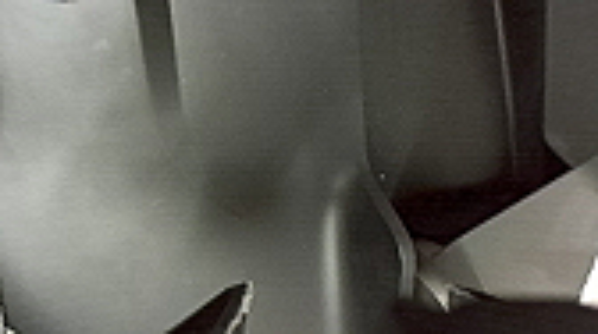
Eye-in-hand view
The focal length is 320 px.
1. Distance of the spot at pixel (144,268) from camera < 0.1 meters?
no
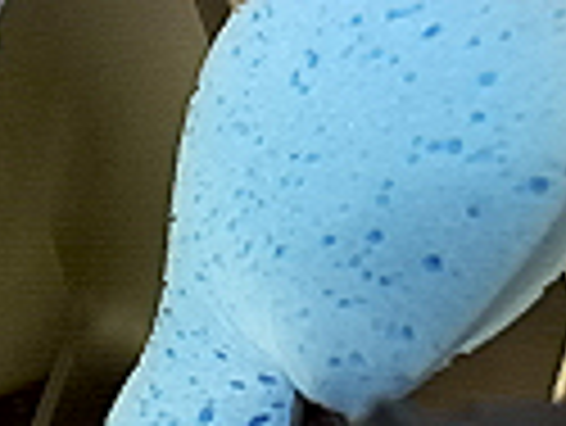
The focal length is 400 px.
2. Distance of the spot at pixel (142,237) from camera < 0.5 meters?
yes
